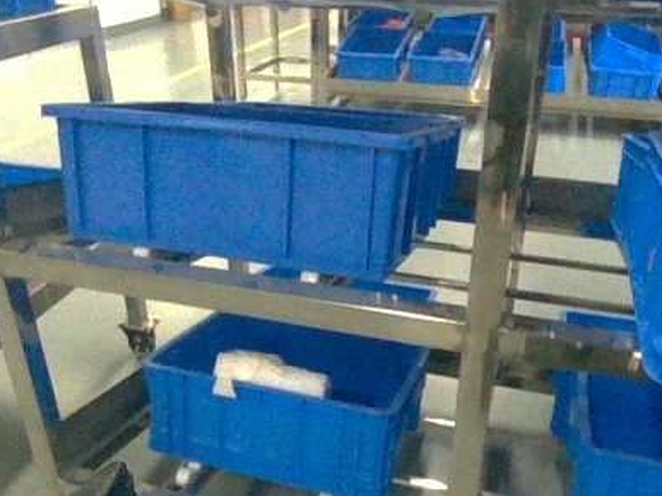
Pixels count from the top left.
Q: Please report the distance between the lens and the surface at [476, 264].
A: 71.5 cm
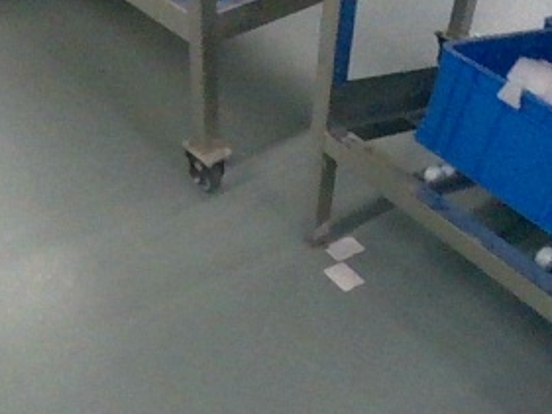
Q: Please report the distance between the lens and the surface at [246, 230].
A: 159.6 cm
